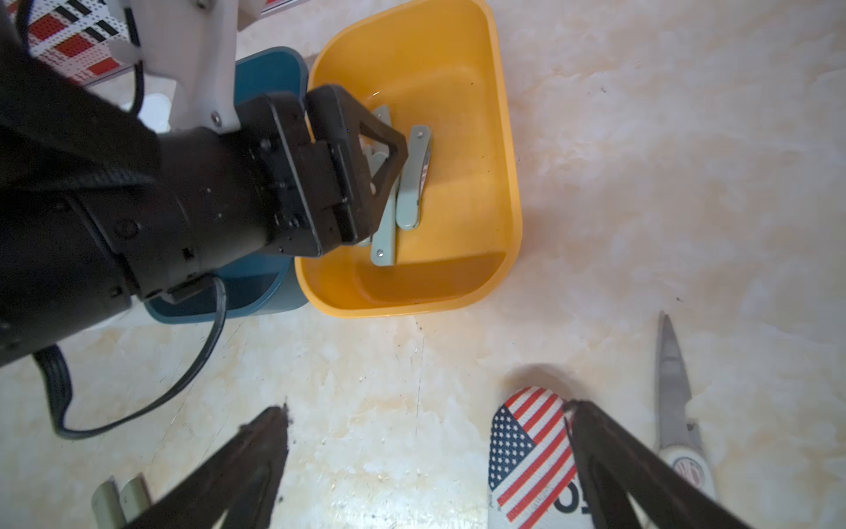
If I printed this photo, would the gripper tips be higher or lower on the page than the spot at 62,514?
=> Higher
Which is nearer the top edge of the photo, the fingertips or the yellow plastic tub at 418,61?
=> The yellow plastic tub at 418,61
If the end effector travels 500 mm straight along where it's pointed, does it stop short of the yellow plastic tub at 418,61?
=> No
